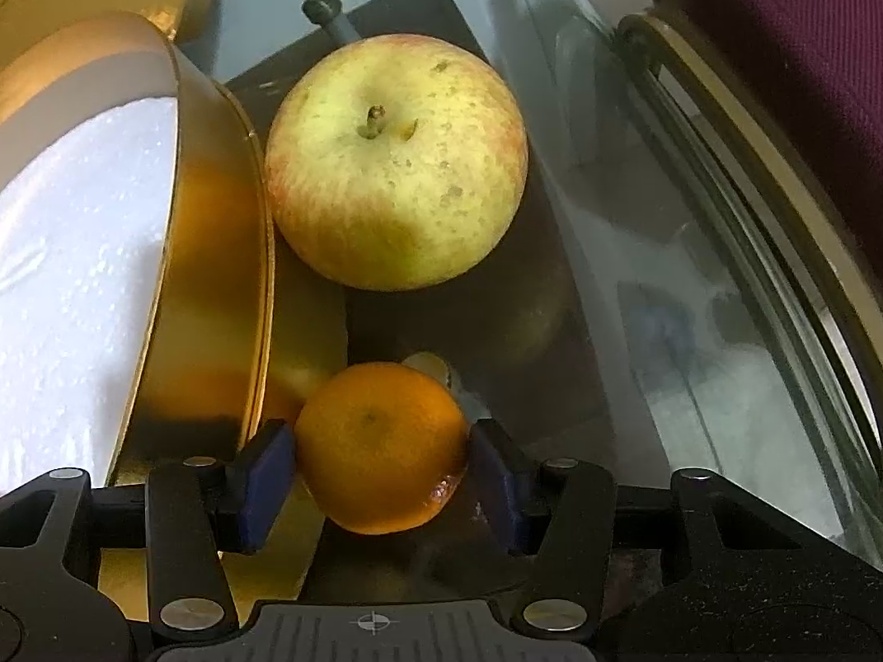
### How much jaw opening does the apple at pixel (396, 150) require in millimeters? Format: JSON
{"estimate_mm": 73}

